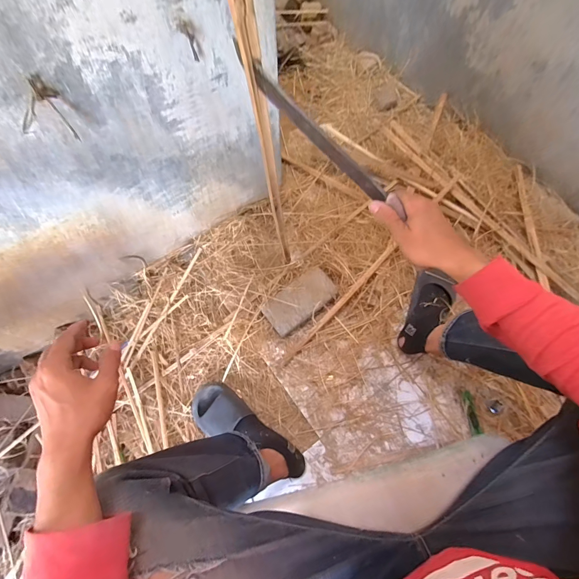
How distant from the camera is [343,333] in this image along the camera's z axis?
0.88 metres

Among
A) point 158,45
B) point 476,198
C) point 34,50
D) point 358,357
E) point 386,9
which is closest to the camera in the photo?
point 34,50

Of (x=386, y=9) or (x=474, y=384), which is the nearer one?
(x=474, y=384)

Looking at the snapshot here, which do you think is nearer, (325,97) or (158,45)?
(158,45)

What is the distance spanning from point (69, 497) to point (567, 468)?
566 millimetres

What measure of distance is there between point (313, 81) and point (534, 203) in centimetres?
92.4

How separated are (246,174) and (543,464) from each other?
34.83 inches

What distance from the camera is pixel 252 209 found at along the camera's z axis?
1.01 meters

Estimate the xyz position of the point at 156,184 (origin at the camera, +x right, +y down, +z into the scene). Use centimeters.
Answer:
(-30.7, -23.7, 73.9)

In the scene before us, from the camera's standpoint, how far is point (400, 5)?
1171 millimetres

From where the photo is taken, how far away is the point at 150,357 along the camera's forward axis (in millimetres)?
864

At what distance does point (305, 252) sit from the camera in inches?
38.49

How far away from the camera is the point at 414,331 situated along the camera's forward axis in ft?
2.66

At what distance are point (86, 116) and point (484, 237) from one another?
1052mm

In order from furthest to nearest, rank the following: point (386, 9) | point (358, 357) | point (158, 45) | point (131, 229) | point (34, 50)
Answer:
1. point (386, 9)
2. point (358, 357)
3. point (131, 229)
4. point (158, 45)
5. point (34, 50)

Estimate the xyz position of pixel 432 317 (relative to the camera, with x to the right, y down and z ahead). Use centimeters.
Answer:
(35.8, 7.4, 78.9)

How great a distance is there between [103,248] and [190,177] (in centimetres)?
27.4

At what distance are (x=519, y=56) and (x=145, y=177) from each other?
1.12 meters

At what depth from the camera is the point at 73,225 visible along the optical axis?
0.68m

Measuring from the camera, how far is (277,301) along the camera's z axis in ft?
2.87

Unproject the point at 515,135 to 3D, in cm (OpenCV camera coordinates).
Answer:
(76.0, -51.6, 109.7)

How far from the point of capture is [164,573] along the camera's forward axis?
0.31m

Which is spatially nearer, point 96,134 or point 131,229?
point 96,134
